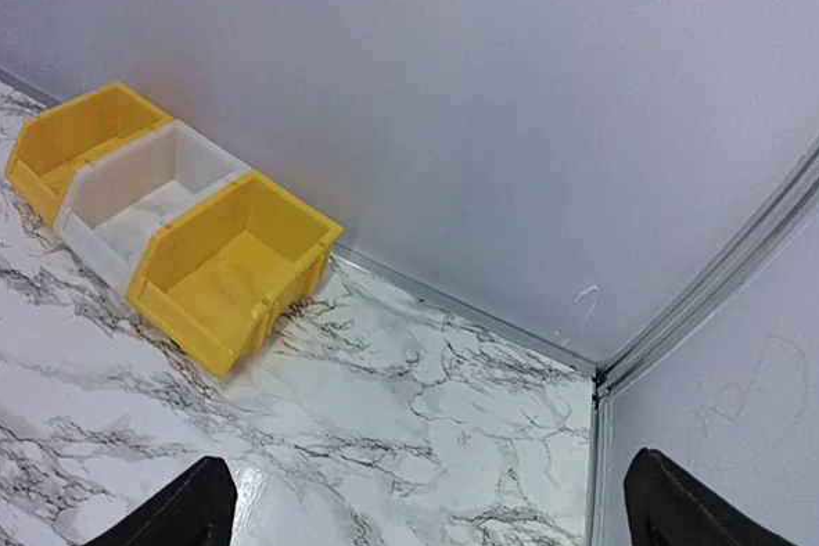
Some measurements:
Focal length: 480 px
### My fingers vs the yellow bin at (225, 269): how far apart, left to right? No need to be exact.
From here, 21 centimetres to the left.

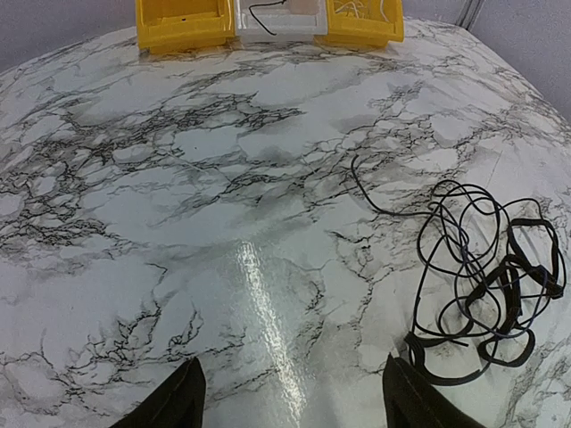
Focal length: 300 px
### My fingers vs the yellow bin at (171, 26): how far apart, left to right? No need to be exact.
From here, 15 centimetres to the left.

